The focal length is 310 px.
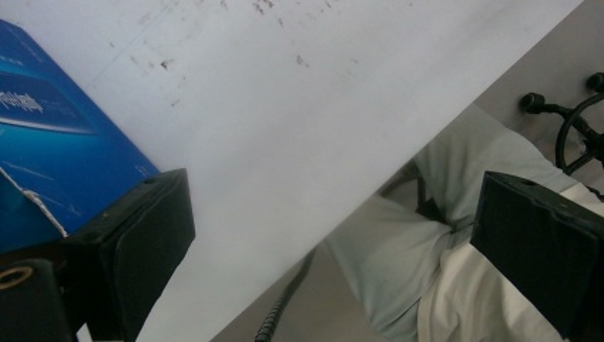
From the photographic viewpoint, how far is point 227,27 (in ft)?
1.069

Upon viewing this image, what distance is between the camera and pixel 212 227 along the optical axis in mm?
347

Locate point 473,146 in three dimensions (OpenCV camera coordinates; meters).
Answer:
(0.259, -0.038, 0.467)

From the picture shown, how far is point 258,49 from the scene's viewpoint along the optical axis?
0.329 meters

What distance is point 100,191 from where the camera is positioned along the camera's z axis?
0.764 ft

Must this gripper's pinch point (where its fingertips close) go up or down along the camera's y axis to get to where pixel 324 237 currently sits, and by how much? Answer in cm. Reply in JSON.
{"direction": "down", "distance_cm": 6.7}

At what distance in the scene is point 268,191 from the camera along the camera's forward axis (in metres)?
0.344

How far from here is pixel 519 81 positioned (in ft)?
3.234

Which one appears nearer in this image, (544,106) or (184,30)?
(184,30)

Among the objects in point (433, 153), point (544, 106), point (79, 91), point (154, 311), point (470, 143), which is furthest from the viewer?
point (544, 106)

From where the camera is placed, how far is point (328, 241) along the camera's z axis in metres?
0.495

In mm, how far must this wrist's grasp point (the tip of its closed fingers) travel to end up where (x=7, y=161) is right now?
195

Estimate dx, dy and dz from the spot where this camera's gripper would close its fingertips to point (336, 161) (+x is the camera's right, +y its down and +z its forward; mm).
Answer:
(28, -18, 229)

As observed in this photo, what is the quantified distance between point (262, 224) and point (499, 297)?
0.312 metres

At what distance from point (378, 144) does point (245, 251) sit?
0.626ft

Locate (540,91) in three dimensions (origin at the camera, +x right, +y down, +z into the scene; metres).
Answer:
(0.769, -0.257, 0.992)

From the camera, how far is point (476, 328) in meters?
0.423

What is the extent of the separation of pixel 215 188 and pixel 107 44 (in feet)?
0.624

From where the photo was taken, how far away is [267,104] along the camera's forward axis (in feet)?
1.098

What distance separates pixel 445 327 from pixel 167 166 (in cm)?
43.5

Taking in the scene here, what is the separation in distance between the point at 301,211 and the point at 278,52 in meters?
0.175

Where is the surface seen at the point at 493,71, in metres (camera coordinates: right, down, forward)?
(0.209, -0.109, 0.337)

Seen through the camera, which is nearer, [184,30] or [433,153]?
[184,30]

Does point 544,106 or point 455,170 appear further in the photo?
point 544,106

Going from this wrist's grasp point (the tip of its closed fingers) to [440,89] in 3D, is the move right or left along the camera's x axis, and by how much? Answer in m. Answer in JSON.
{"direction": "right", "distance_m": 0.142}

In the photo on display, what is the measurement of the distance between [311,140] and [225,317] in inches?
8.92

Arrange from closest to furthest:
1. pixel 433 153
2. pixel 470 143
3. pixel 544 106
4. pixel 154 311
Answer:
1. pixel 154 311
2. pixel 470 143
3. pixel 433 153
4. pixel 544 106
